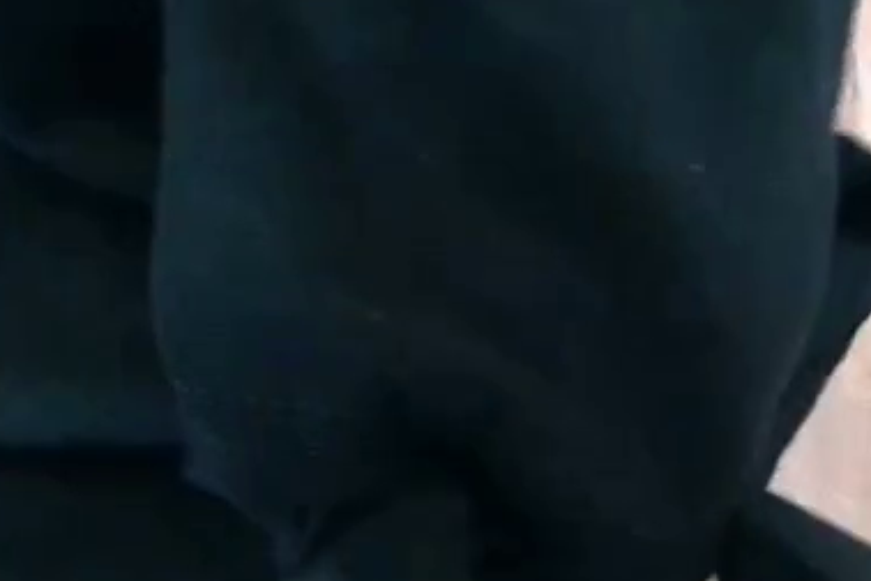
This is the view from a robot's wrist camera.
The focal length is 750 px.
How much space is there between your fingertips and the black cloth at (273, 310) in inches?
~2.1in
